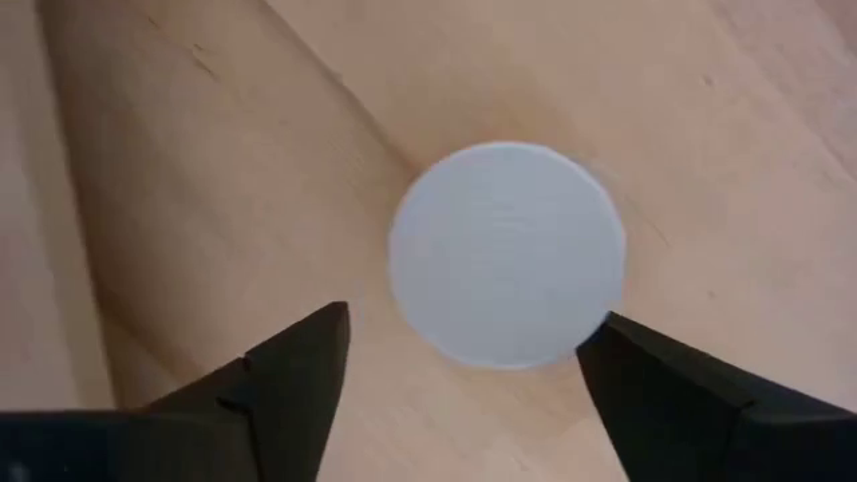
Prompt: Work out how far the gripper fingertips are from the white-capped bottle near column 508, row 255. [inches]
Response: 1.3 in

